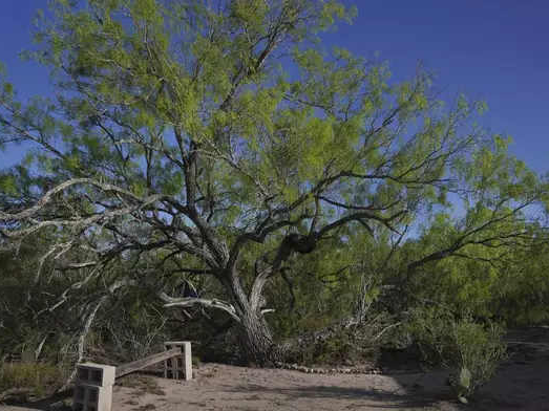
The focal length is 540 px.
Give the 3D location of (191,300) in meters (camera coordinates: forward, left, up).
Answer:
(11.33, 1.76, -2.01)

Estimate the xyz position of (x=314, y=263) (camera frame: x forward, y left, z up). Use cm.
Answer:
(1540, -114, -167)

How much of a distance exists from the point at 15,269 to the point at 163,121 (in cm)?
628

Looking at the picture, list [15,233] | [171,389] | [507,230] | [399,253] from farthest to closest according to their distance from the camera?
[399,253], [507,230], [171,389], [15,233]

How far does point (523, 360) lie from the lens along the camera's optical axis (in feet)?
43.7

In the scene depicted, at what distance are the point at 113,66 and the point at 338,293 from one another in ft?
28.0

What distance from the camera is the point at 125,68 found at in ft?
34.4

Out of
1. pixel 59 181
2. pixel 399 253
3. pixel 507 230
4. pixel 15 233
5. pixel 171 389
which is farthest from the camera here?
pixel 399 253

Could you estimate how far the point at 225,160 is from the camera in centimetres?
1052

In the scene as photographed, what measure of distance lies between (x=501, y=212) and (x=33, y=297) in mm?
11727

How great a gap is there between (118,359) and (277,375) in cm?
326

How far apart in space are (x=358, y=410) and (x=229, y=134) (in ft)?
18.5

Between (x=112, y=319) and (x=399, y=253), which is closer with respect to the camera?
(x=112, y=319)

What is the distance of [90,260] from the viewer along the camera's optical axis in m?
11.9

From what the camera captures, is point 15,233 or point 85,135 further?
point 85,135

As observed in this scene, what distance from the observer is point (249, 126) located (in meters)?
10.5

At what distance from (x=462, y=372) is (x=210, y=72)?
7126mm

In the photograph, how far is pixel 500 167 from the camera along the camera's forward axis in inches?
522

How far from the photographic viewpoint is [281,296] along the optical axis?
1489cm

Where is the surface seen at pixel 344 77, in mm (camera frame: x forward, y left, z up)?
(12392, -1623, 2969)

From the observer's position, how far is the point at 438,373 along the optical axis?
37.5 ft

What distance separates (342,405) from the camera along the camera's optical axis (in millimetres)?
8040
